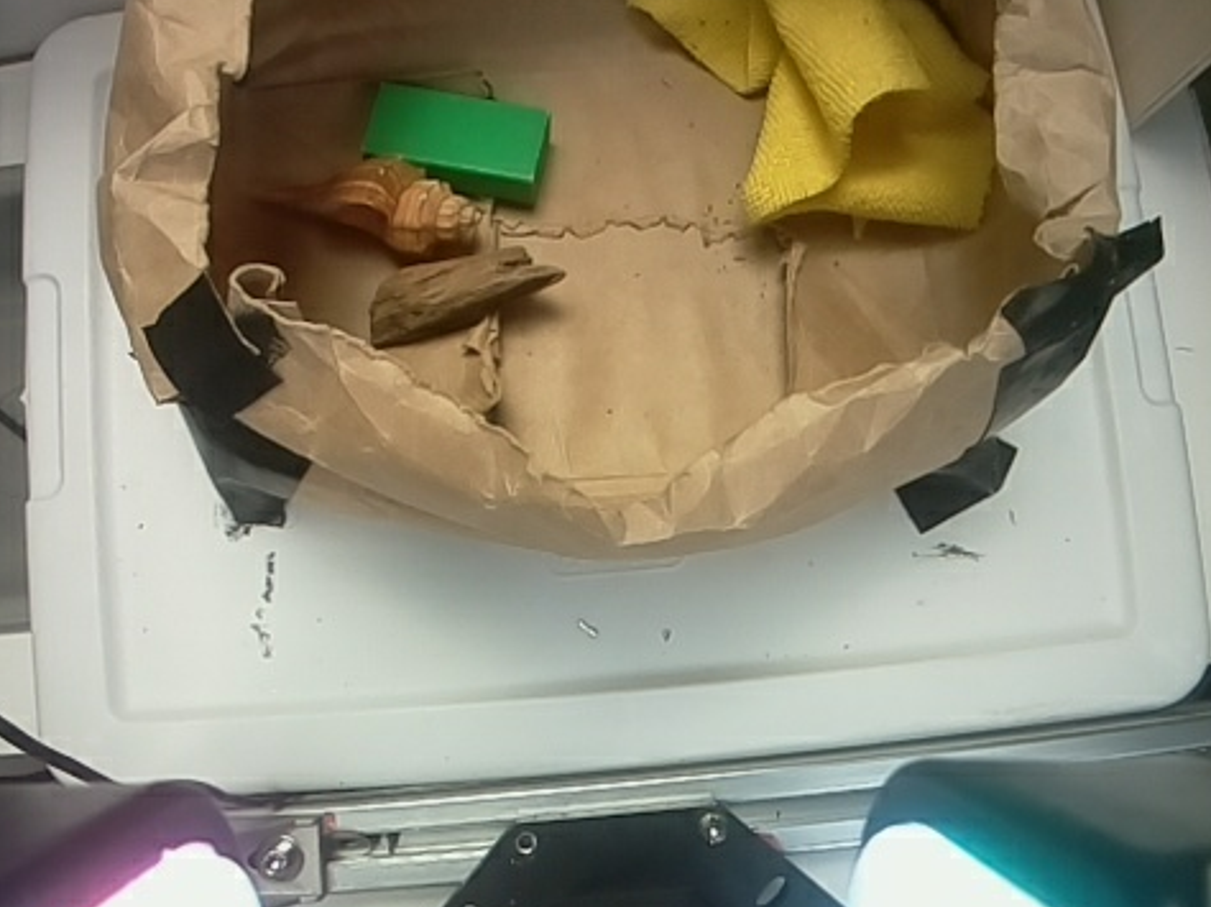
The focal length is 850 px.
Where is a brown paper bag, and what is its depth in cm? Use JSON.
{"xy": [719, 384], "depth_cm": 29.8}
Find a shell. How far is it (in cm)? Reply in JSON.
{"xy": [384, 198], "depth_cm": 27.5}
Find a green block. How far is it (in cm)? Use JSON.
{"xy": [486, 146], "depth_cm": 29.0}
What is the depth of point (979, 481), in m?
0.280
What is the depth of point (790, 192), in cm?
27.0
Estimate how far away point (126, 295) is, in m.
0.188
